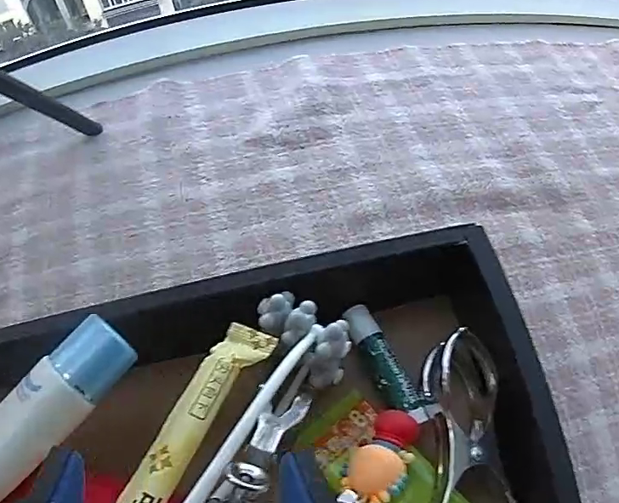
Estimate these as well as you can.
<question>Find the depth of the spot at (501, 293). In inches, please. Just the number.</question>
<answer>9.6</answer>
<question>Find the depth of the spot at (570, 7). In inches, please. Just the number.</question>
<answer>18.0</answer>
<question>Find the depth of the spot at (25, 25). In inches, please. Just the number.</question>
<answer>15.0</answer>
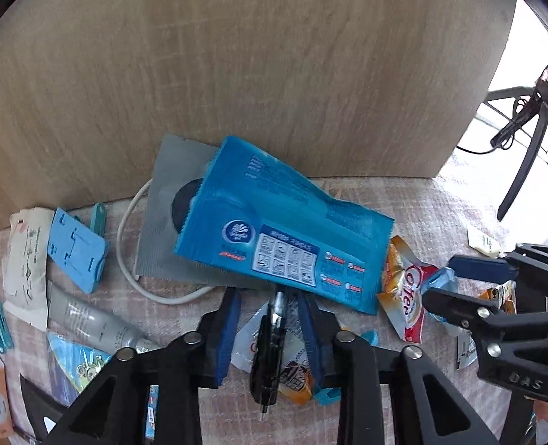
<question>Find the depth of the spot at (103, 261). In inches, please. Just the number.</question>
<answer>4.1</answer>
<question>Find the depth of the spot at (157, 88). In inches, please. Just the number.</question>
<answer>3.2</answer>
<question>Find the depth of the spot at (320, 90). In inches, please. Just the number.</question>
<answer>3.9</answer>
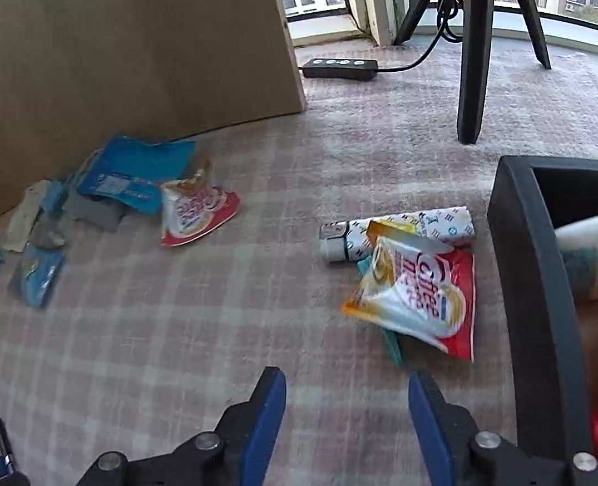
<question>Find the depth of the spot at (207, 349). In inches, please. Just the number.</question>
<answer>7.0</answer>
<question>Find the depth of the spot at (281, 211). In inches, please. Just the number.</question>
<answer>8.4</answer>
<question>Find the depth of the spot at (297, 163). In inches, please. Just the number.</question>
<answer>9.2</answer>
